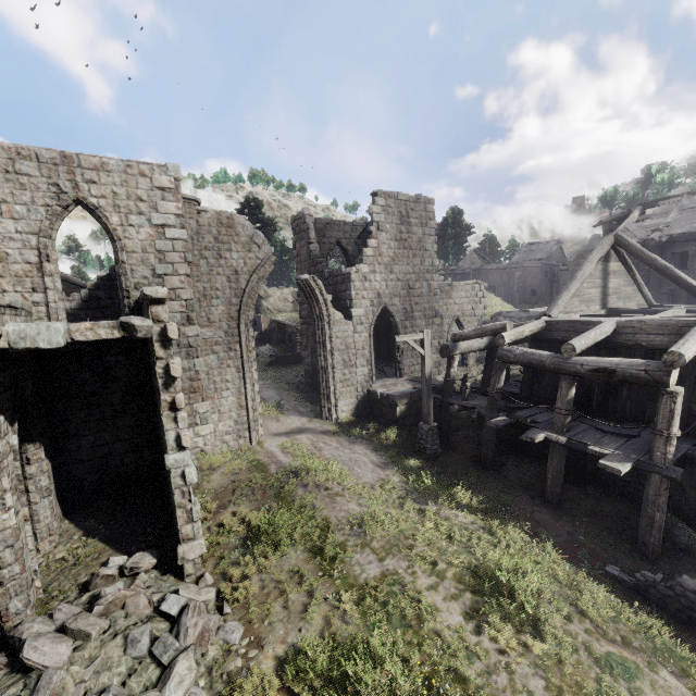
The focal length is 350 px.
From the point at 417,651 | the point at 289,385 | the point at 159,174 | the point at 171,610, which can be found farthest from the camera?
the point at 289,385

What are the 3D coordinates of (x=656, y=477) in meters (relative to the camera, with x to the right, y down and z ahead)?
(7.22, 3.04, 8.15)

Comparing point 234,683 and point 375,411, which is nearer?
point 234,683

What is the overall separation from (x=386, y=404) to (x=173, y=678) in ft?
38.8

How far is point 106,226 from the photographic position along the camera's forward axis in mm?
11172

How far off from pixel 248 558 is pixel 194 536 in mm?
1443

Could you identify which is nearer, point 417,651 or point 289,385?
point 417,651

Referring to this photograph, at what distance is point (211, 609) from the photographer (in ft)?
23.8

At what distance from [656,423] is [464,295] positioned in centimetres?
1573

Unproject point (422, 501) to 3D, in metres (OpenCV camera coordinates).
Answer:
(2.23, 4.62, 10.44)

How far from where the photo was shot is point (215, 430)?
13.5 metres

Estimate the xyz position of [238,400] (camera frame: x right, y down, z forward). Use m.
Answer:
(-4.42, 2.13, 14.06)

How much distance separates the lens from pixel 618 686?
5.70m

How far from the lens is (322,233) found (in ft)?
72.0

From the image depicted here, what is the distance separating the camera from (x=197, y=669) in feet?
19.6

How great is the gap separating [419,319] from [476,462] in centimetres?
873

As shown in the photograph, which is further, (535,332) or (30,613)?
(535,332)

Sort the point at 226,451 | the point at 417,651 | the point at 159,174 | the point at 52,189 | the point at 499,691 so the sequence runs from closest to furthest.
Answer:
the point at 499,691 → the point at 417,651 → the point at 52,189 → the point at 159,174 → the point at 226,451

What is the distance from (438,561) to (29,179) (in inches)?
601

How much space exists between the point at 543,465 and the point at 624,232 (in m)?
18.5

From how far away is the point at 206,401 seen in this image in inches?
510

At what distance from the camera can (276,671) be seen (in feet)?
20.0

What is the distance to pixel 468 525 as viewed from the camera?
30.9ft
